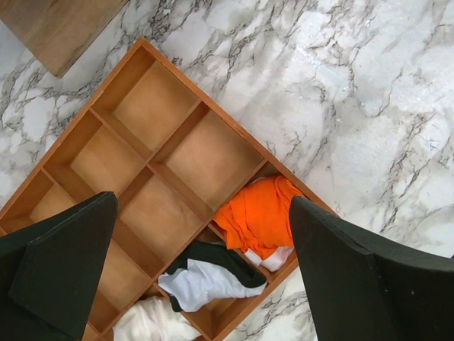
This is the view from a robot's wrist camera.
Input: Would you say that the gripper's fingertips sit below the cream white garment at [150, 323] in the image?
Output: no
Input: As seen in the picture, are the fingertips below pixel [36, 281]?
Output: no
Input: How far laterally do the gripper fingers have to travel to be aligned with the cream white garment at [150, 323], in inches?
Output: 2.3 in left
